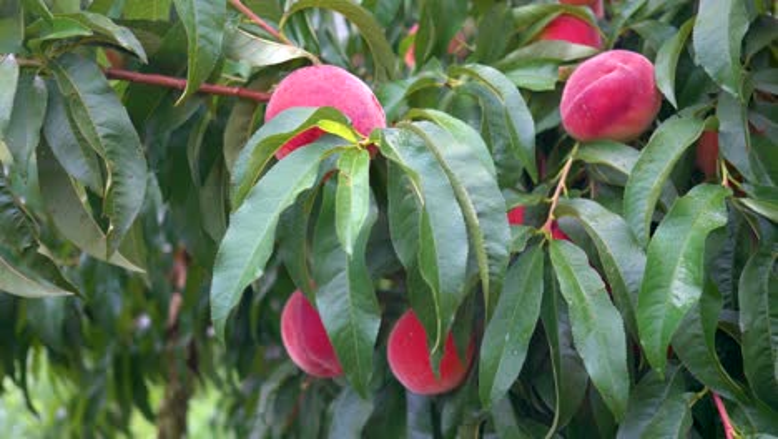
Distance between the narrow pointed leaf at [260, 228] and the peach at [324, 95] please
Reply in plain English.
About 16.4 centimeters.

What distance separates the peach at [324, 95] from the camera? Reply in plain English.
116.7 centimeters from the camera.

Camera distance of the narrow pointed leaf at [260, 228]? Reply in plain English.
103.4 centimeters from the camera.

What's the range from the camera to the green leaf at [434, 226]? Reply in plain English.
Close to 103.9 centimeters.

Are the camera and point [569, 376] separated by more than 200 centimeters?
No.

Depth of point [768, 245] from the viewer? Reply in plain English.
Its depth is about 114.6 centimeters.

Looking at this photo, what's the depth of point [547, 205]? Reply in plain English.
The camera is 123.1 centimeters from point [547, 205].

